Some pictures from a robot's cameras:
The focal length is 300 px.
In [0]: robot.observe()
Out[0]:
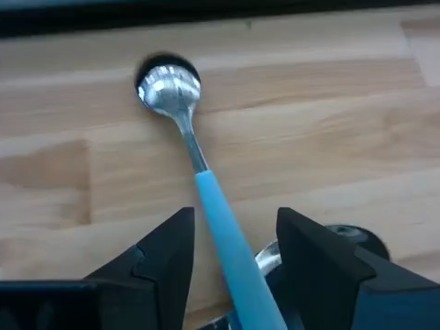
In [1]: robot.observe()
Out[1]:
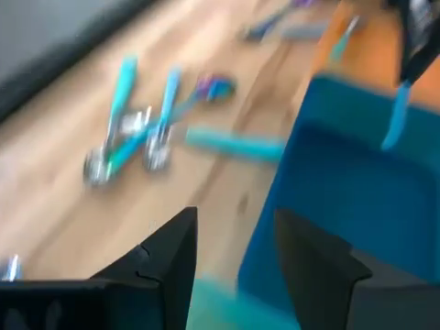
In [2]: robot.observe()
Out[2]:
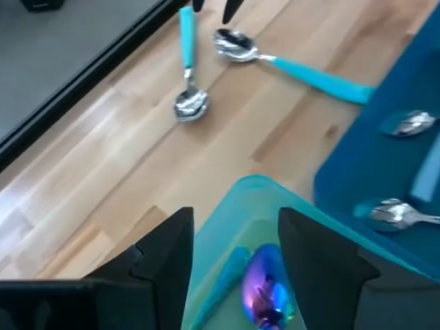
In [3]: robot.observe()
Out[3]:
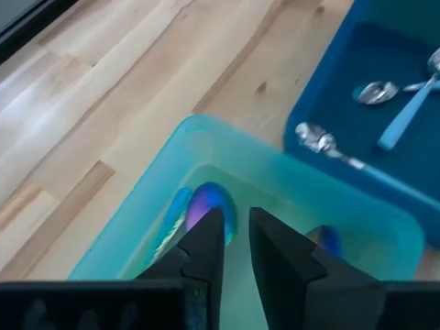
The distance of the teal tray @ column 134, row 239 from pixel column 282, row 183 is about 13.6 centimeters.
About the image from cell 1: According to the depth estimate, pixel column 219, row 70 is 41.3 centimeters from the camera.
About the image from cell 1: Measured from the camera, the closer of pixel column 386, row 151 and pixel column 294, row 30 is pixel column 386, row 151.
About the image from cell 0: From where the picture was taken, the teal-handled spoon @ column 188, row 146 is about 13.2 centimeters away.
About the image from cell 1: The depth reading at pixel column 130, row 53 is 41.3 centimeters.
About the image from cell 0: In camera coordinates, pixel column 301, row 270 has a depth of 8.4 centimeters.
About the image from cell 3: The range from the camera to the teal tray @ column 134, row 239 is 25.5 centimeters.
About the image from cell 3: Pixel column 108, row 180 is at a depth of 28.0 centimeters.
